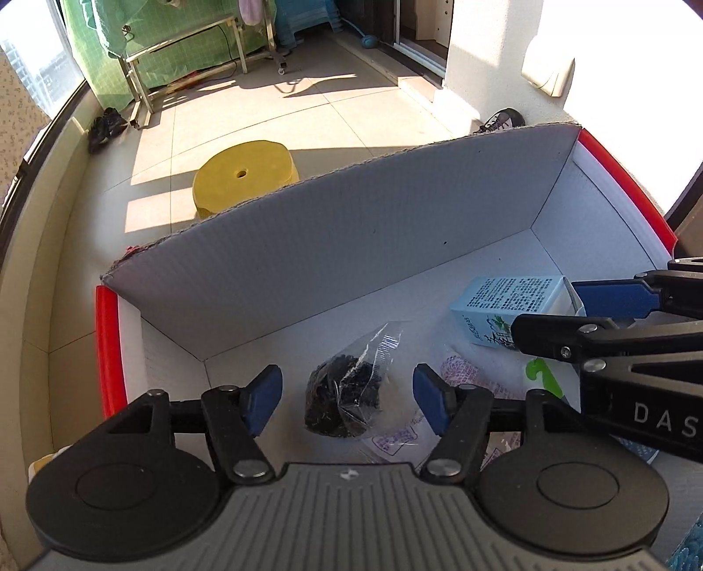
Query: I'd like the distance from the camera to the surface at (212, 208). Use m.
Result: 0.530 m.
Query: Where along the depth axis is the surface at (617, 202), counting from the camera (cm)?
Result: 14.1 cm.
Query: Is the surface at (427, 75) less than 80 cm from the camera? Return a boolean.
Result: False
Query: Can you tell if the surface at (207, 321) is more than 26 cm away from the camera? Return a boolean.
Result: False
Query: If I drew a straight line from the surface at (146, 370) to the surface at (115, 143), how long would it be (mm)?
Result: 1545 mm.
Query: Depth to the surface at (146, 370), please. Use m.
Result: 0.124 m.
